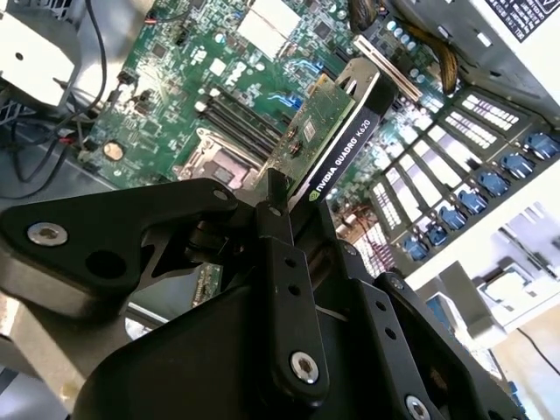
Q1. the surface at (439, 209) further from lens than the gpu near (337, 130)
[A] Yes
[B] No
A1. A

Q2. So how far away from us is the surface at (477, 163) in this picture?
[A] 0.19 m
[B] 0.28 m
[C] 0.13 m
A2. B

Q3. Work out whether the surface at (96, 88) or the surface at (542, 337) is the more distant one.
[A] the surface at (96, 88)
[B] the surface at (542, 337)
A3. B

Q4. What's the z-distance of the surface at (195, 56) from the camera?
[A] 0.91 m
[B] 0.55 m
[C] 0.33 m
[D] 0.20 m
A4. C

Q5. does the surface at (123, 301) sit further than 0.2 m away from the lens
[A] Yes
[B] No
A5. B

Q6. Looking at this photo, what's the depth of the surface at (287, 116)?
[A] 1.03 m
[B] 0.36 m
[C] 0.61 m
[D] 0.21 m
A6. B

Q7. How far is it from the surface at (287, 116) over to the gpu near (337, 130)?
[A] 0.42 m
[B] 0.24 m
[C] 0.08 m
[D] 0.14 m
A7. B

